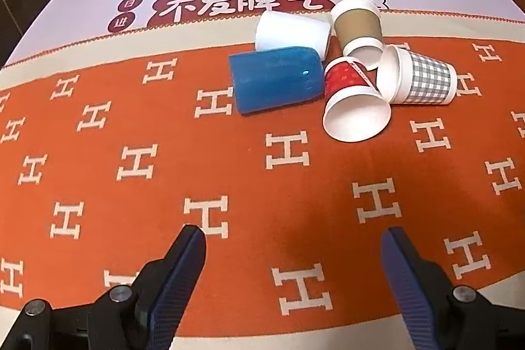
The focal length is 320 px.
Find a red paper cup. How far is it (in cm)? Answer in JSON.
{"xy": [352, 102], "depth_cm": 32.7}
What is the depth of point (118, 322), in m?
0.06
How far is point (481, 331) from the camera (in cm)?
6.1
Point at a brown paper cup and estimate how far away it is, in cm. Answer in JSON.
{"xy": [357, 27], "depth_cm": 39.8}
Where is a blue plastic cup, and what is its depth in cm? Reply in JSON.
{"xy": [274, 79], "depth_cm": 35.3}
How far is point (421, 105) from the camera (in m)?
0.40
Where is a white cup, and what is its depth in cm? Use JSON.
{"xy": [292, 32], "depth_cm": 39.5}
